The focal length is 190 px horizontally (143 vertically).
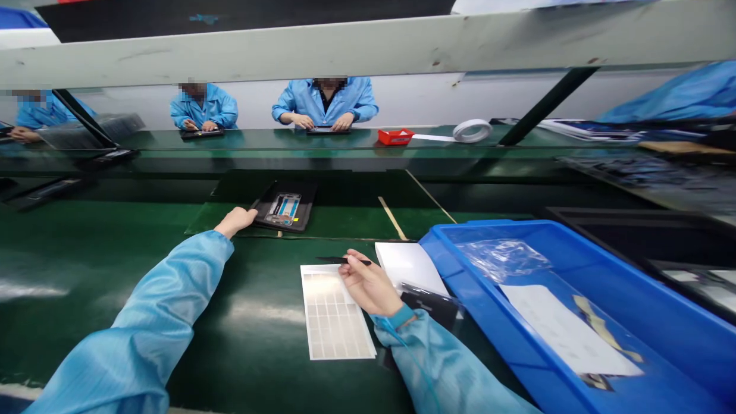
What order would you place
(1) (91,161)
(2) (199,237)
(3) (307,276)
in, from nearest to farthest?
(2) (199,237)
(3) (307,276)
(1) (91,161)

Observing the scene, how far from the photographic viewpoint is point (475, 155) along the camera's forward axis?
4.068 feet

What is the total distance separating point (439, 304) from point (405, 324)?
0.327ft

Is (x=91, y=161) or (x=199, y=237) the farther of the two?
(x=91, y=161)

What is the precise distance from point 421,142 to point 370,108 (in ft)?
1.29

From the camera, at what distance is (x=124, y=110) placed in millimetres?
906

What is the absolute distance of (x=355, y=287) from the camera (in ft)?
1.24

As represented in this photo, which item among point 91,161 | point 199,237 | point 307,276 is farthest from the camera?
point 91,161

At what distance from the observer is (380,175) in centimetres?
75.6

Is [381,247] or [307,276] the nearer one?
[307,276]

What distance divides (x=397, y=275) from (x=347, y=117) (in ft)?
3.42

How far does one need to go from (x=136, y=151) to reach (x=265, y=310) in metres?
1.20

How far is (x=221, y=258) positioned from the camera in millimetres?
258

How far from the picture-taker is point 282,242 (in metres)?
0.43

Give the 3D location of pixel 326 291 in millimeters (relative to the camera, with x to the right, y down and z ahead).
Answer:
(-77, 217, 374)

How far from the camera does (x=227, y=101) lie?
0.93 m

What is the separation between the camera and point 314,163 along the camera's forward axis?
1465mm

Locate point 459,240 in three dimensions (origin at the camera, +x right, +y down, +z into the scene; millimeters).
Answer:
(185, 98, 559)

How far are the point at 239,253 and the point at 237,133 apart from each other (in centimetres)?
125.7

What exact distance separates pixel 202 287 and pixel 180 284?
0.04 m

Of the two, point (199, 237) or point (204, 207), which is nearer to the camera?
point (199, 237)

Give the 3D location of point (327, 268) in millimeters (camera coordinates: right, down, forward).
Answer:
(-82, 172, 407)

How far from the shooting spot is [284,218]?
463mm
